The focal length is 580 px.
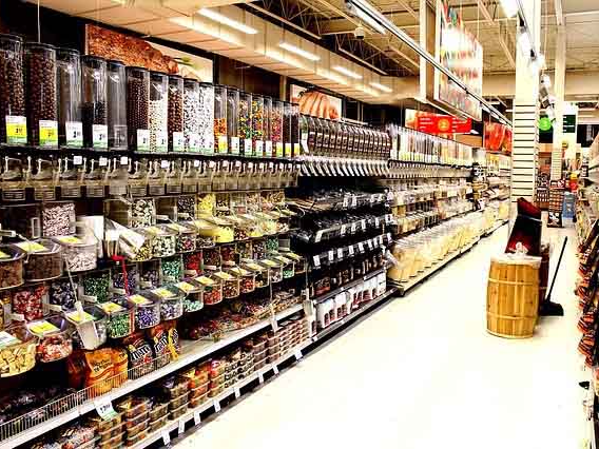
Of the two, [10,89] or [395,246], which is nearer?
[10,89]

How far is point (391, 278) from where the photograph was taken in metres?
7.75

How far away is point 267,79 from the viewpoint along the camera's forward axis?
9508 mm

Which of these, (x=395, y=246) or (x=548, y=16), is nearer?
(x=395, y=246)

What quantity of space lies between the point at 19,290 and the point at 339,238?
12.3 ft

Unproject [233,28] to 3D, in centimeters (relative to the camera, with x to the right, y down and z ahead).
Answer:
(-81, -240, 708)

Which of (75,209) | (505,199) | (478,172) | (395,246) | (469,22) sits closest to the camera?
(75,209)

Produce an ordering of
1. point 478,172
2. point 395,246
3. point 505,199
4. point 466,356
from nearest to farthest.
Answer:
point 466,356 → point 395,246 → point 478,172 → point 505,199

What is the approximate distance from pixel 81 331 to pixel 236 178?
176cm

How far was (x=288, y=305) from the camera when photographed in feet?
16.4

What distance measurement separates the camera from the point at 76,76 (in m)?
2.87

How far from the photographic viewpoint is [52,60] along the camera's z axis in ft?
9.01

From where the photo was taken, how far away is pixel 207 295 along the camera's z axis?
3838 mm

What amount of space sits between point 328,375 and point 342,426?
2.99 feet

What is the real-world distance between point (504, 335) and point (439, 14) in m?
3.60

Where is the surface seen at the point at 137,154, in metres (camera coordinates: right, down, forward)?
(-0.89, -0.39, 3.19)

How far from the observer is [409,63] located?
50.9ft

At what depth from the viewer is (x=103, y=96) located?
2.97m

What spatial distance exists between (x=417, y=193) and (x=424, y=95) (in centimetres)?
253

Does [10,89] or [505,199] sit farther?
[505,199]

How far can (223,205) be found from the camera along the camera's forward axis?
14.0 ft

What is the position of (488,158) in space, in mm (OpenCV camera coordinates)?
(5962, -2076, 18003)

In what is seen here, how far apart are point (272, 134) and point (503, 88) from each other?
1471cm
